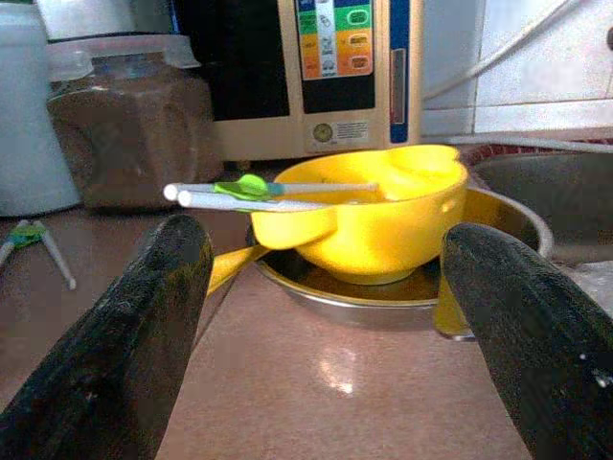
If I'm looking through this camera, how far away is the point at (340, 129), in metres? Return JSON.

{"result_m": 0.383}

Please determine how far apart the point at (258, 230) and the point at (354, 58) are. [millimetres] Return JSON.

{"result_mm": 238}

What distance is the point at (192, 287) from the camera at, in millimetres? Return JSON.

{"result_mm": 85}

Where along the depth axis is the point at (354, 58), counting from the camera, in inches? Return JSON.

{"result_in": 14.0}

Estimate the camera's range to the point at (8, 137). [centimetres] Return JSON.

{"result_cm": 32.8}

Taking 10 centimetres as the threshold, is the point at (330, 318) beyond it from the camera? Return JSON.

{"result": true}

